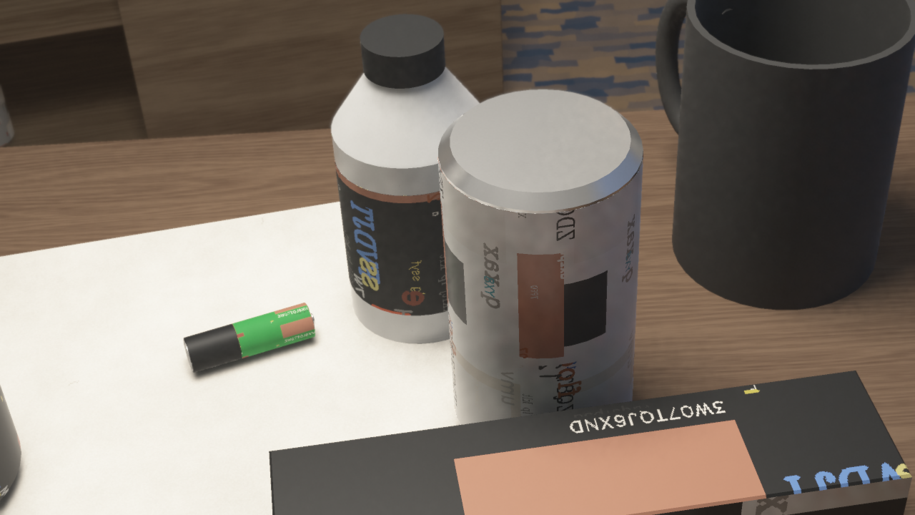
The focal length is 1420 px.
camera to the can distance pls
approx. 442 mm
How broad is the can?
approx. 64 mm
I'm wondering whether the battery is less wide than 30 mm. Return a boolean.
true
